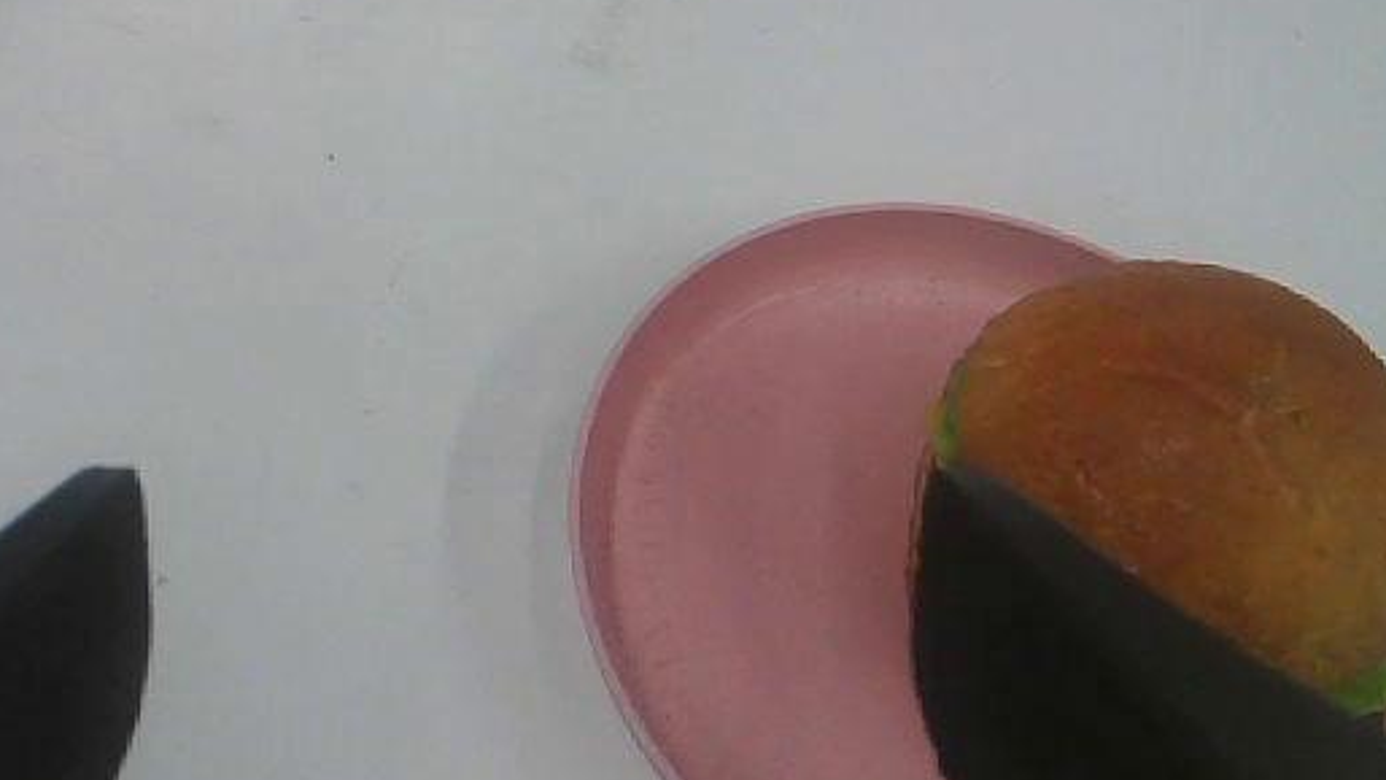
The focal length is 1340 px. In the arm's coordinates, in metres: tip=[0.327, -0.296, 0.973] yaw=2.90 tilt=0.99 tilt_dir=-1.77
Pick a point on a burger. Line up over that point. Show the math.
Burger: pixel (1187, 425)
Where the gripper would land: below the image
Error right in the image ≈ 0.123 m
Error up in the image ≈ 0.075 m
Image right, in the arm's axes = (cos(yaw), sin(yaw)) = (cos(2.90), sin(2.90)) = (-0.971, 0.239)
Image up, in the arm's axes = (-sin(yaw), cos(yaw)) = (-0.239, -0.971)
Move = error right × image right + error up × image up = 0.123 × (-0.971, 0.239) + 0.075 × (-0.239, -0.971) = (-0.137, -0.043) m
New position = tip + move = (0.327, -0.296) + (-0.137, -0.043) = (0.190, -0.339) m
Distance to move = √((-0.137)² + (-0.043)²) = 0.144 m
Lined up to begin with (within 0.02 m)? 0.144 ≥ 0.02, so no
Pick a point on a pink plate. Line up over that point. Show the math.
Pink plate: pixel (756, 508)
Where the gripper would land: below the image
Error right in the image ≈ 0.051 m
Error up in the image ≈ 0.105 m
Image right, in the arm's axes = (cos(yaw), sin(yaw)) = (cos(2.90), sin(2.90)) = (-0.971, 0.239)
Image up, in the arm's axes = (-sin(yaw), cos(yaw)) = (-0.239, -0.971)
Move = error right × image right + error up × image up = 0.051 × (-0.971, 0.239) + 0.105 × (-0.239, -0.971) = (-0.075, -0.090) m
New position = tip + move = (0.327, -0.296) + (-0.075, -0.090) = (0.252, -0.386) m
Distance to move = √((-0.075)² + (-0.090)²) = 0.117 m
Lined up to begin with (within 0.02 m)? 0.117 ≥ 0.02, so no
